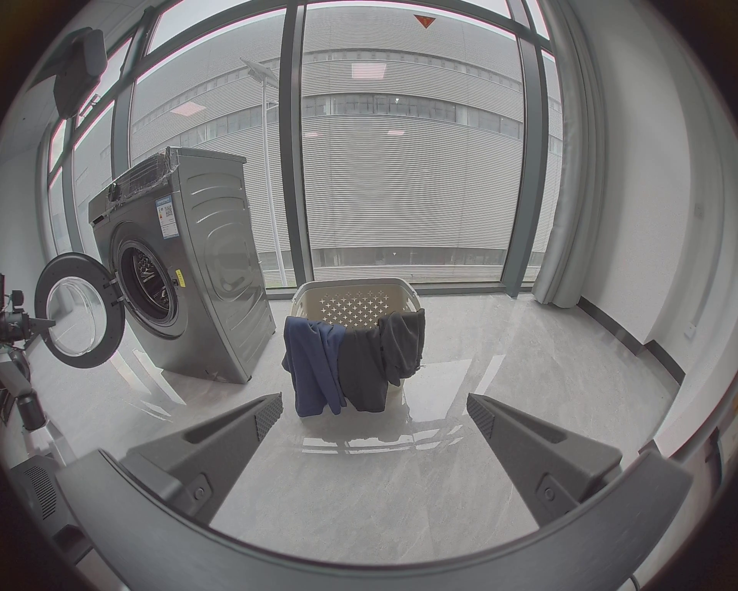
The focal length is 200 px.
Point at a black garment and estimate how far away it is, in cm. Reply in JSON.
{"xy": [383, 354], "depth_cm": 52.1}
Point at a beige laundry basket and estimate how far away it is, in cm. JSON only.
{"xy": [349, 302], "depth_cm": 76.1}
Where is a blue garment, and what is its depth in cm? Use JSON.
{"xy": [311, 358], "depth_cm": 49.6}
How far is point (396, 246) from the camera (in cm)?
127.7
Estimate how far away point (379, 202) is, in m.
1.135
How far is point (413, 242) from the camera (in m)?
1.270
